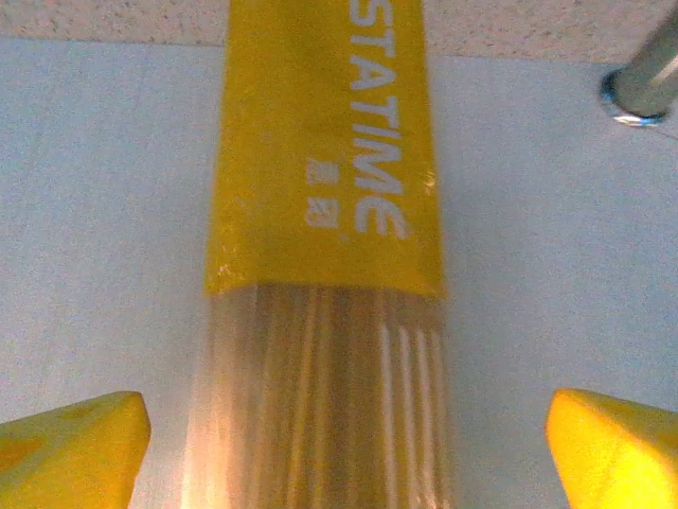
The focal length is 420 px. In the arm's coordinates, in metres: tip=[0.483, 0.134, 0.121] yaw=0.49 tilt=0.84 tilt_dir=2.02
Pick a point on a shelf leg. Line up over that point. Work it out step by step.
Shelf leg: at (641, 85)
Where the gripper would land: (339, 417)
Gap right in the picture ≈ 0.120 m
Gap up in the picture ≈ 0.123 m
Picture right, in the arm's axes = (cos(yaw), sin(yaw)) = (cos(0.49), sin(0.49)) = (0.882, 0.471)
Picture up, in the arm's axes = (-sin(yaw), cos(yaw)) = (-0.471, 0.882)
Move = gap right · picture right + gap up · picture up = 0.120 · (0.882, 0.471) + 0.123 · (-0.471, 0.882) = (0.048, 0.165) m
Goal = tip + move = (0.483, 0.134) + (0.048, 0.165) = (0.531, 0.299) m
Distance to move = √(0.048² + 0.165²) = 0.172 m
Lined up to begin with (within 0.02 m)? 0.172 ≥ 0.02, so no
